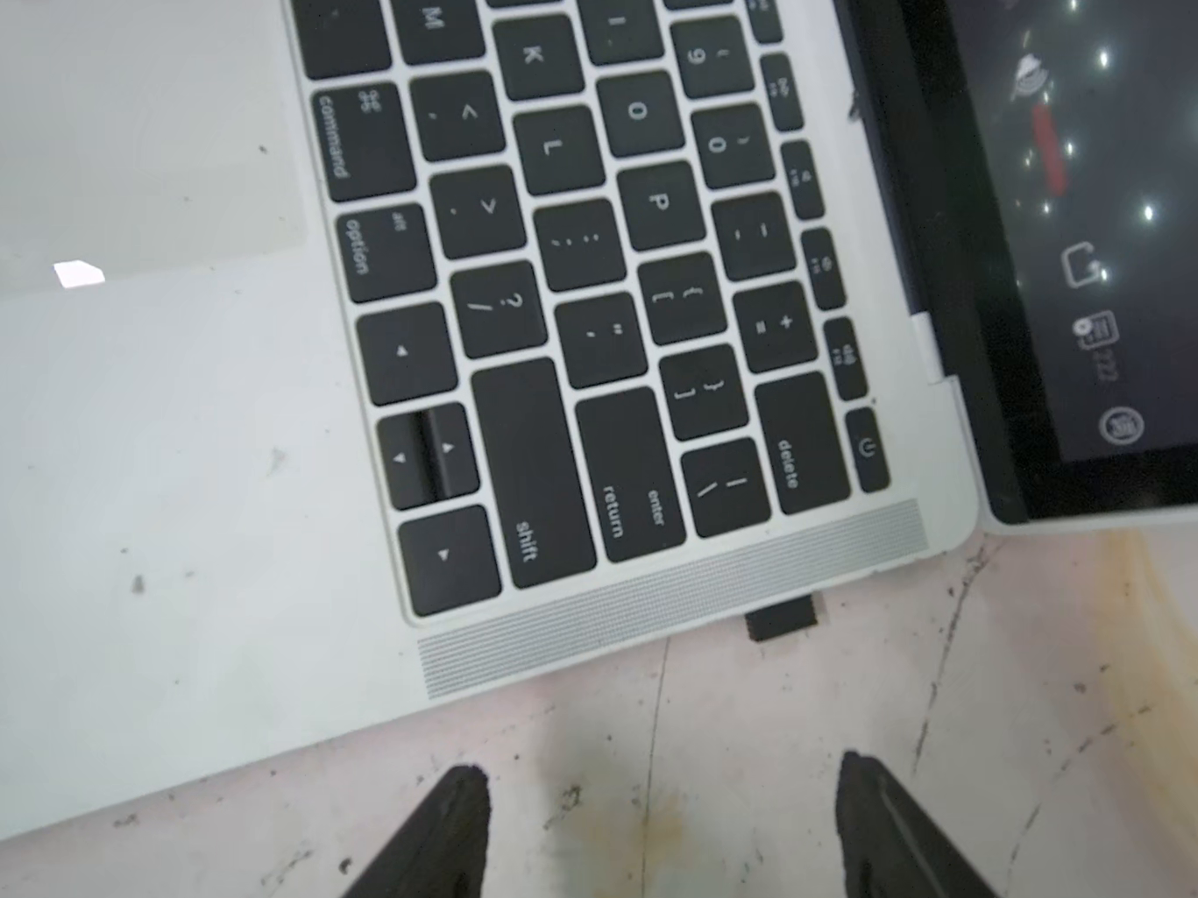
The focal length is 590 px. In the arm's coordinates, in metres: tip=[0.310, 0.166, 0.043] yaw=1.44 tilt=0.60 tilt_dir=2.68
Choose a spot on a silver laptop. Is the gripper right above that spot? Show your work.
Silver laptop: at (429, 318)
Spot straight below the gripper: (632, 729)
Error right in the picture ≈ -0.042 m
Error up in the picture ≈ 0.077 m
Picture right, in the arm's axes = (cos(yaw), sin(yaw)) = (cos(1.44), sin(1.44)) = (0.130, 0.991)
Picture up, in the arm's axes = (-sin(yaw), cos(yaw)) = (-0.991, 0.130)
Move = error right × picture right + error up × picture up = -0.042 × (0.130, 0.991) + 0.077 × (-0.991, 0.130) = (-0.082, -0.032) m
Goal = tip + move = (0.310, 0.166) + (-0.082, -0.032) = (0.228, 0.134) m
Distance to move = √((-0.082)² + (-0.032)²) = 0.088 m
Lined up (within 0.02 m)? 0.088 ≥ 0.02, so no
